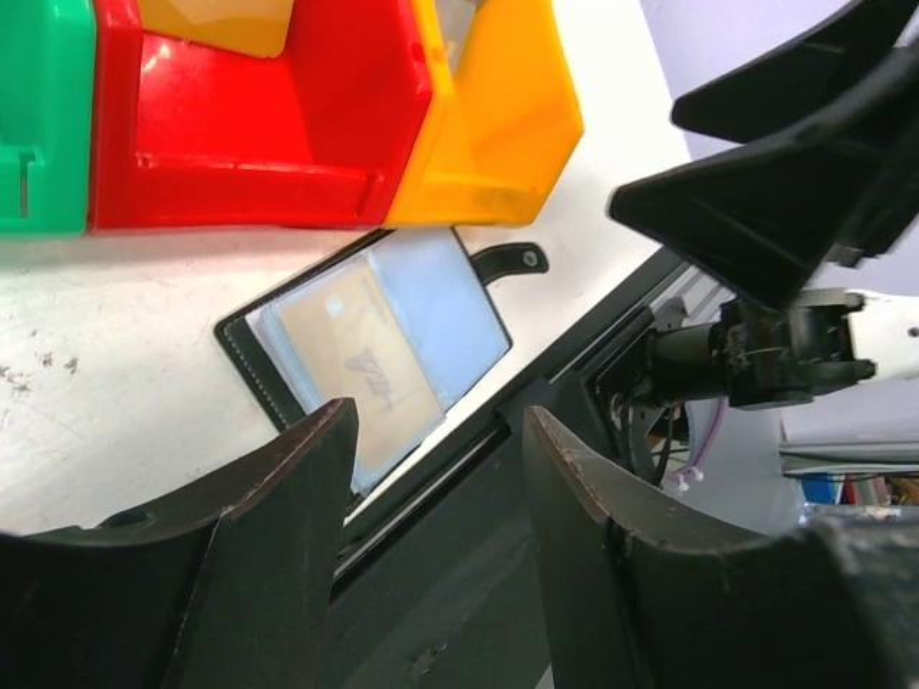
Robot self-check: advance 20 cm in gripper direction; still short of the yellow credit card at (342,330)? Answer yes or no. Answer: no
Is the target, the yellow credit card at (342,330), left or right of where the fingers are? Answer: left
